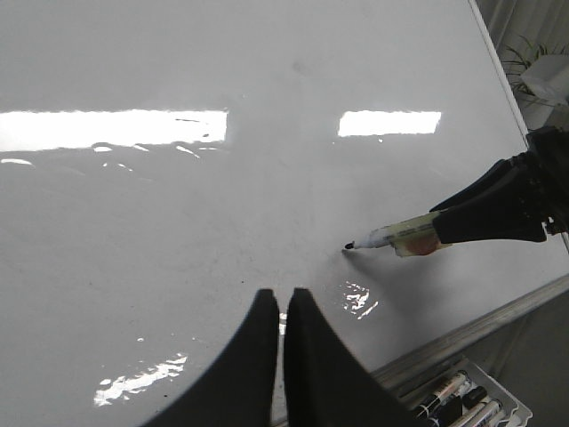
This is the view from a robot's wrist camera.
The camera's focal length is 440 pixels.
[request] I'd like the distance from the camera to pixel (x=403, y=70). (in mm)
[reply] 522 mm.
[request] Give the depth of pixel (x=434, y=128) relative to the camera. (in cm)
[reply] 51.5 cm.
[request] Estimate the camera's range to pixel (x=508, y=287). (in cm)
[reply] 49.3 cm.
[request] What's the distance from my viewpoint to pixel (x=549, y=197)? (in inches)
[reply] 11.5 in.
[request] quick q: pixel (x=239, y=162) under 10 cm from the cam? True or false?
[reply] False.
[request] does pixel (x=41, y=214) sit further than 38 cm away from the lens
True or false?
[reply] False.
